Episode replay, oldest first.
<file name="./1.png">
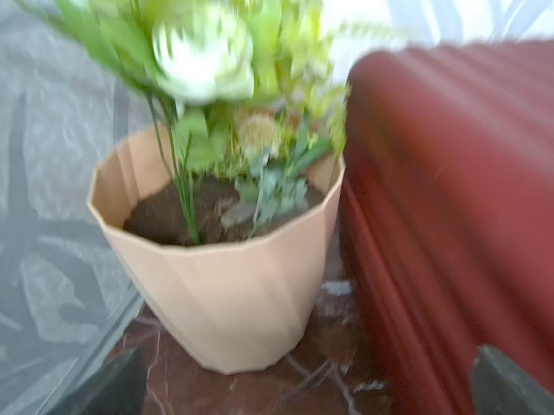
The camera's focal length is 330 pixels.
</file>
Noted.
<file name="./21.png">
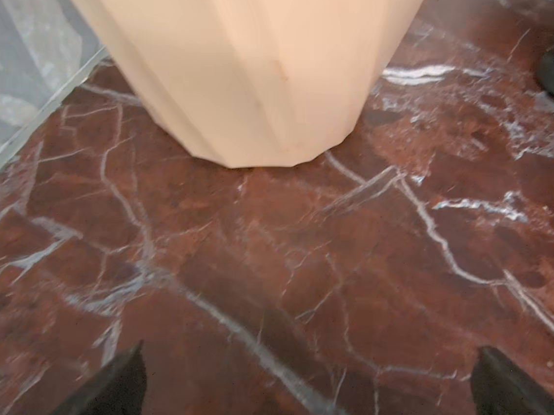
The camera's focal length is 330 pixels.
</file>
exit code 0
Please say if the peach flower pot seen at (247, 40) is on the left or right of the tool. left
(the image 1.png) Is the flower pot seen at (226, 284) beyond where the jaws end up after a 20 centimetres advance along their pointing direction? no
